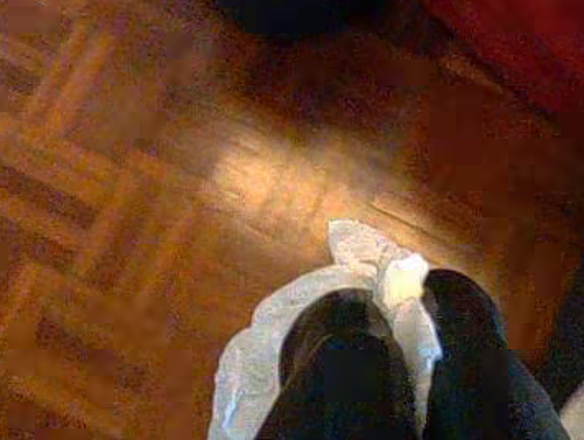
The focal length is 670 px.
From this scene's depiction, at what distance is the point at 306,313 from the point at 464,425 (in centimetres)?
3.3

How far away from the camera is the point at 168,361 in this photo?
694 millimetres

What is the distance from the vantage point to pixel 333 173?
716 millimetres

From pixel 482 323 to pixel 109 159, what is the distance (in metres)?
0.707

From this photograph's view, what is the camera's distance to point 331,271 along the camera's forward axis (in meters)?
0.099

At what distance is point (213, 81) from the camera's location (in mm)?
747

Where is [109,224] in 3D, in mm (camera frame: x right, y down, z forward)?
(-189, 6, 731)

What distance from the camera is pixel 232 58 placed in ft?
2.457

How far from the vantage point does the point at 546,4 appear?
56.1cm

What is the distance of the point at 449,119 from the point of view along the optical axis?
0.716 m

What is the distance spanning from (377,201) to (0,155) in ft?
1.322

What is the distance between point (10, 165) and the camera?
0.755 meters

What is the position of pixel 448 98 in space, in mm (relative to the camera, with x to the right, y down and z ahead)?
(170, -132, 719)

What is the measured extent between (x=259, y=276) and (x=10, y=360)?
26.7cm

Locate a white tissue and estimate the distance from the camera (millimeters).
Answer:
(255, 371), 103 millimeters
